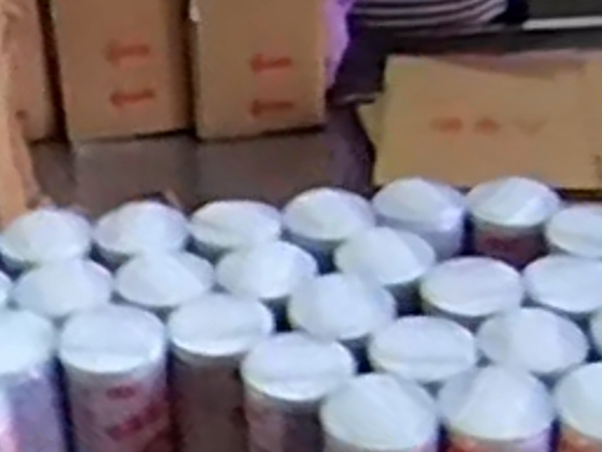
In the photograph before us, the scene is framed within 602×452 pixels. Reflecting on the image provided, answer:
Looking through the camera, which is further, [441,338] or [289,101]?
[289,101]

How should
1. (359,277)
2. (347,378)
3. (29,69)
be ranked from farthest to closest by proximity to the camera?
(29,69) → (359,277) → (347,378)

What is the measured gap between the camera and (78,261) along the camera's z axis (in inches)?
34.97

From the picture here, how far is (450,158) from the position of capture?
1.25m

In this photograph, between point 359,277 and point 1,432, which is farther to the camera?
point 359,277

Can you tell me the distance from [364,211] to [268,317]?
129mm

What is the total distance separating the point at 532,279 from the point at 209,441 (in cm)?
22.2

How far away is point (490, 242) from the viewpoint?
2.939ft

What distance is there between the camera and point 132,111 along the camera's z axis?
1257 millimetres

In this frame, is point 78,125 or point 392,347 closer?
point 392,347

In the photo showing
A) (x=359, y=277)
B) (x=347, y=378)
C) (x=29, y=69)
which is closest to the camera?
(x=347, y=378)

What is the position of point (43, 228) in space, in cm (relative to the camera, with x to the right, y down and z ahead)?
(-17.3, 0.2, 91.5)

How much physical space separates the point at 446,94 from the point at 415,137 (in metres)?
0.05

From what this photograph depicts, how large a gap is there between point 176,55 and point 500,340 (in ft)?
1.77

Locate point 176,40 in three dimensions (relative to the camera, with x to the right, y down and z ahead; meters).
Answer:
(-0.110, -0.164, 1.211)

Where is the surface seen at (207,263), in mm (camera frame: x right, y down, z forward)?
(-61, 24, 882)

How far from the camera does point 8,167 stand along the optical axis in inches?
44.72

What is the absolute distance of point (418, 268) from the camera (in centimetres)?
85.3

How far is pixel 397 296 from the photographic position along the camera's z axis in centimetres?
83.1

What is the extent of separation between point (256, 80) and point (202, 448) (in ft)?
1.56

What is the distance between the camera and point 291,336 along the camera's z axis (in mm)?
804

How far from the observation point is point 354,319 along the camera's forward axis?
815 mm

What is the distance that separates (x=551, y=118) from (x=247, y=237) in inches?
16.20
